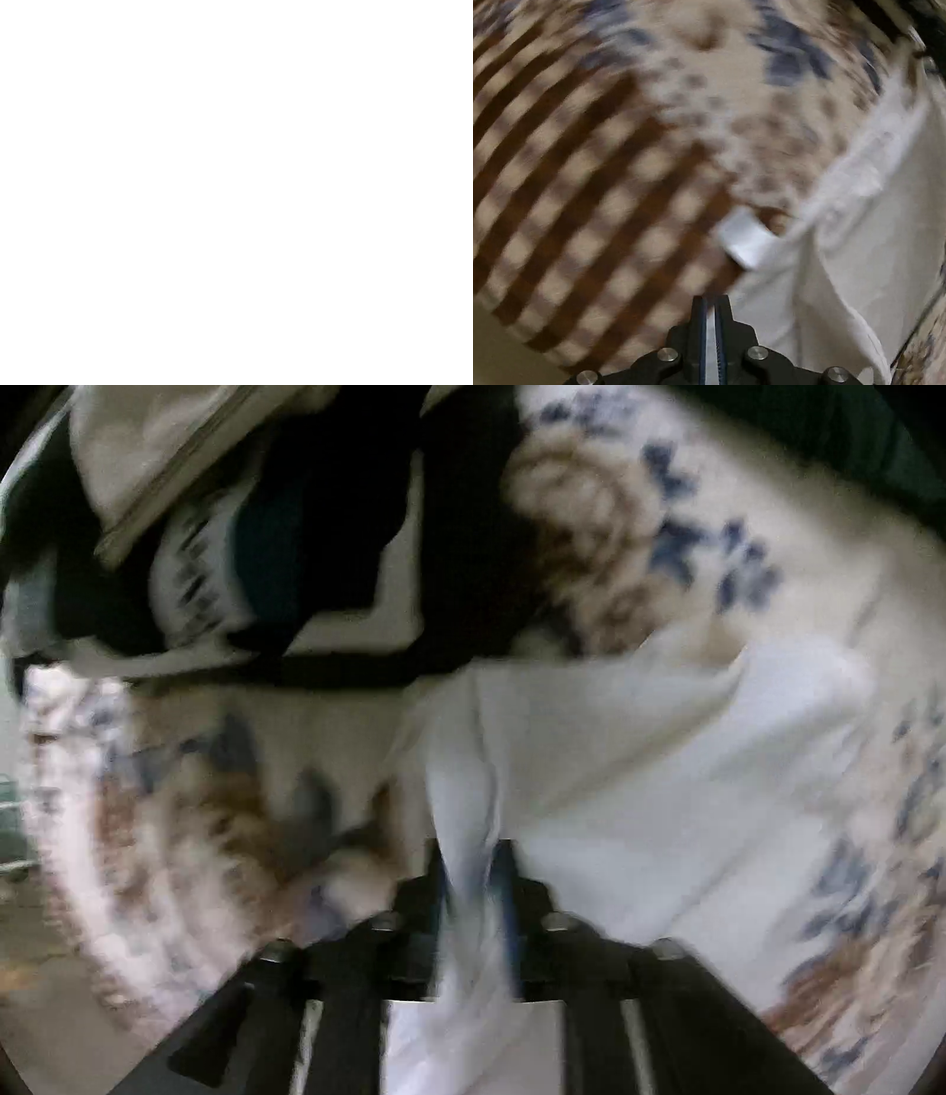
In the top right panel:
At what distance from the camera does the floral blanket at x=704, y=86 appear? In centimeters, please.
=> The floral blanket at x=704, y=86 lies at roughly 15.5 centimeters from the camera.
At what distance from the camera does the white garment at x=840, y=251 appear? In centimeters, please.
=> The white garment at x=840, y=251 lies at roughly 17.5 centimeters from the camera.
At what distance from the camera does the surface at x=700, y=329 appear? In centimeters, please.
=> The surface at x=700, y=329 lies at roughly 8.5 centimeters from the camera.
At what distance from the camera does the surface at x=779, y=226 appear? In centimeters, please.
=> The surface at x=779, y=226 lies at roughly 15.7 centimeters from the camera.
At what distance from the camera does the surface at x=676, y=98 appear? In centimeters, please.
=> The surface at x=676, y=98 lies at roughly 14.8 centimeters from the camera.
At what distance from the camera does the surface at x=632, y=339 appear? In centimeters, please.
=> The surface at x=632, y=339 lies at roughly 12.2 centimeters from the camera.
